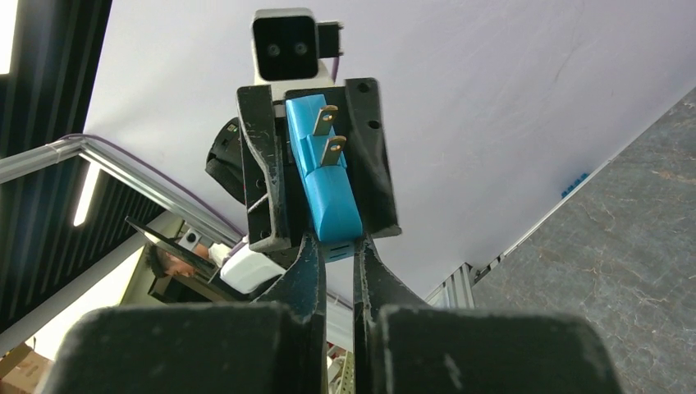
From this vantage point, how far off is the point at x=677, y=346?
36.0 centimetres
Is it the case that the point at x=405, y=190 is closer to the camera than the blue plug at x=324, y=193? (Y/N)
N
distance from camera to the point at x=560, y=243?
58.9 centimetres
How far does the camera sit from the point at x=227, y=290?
52.6 centimetres
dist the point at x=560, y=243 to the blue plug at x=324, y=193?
59.2 centimetres
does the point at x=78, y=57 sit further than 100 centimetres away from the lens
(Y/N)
Y
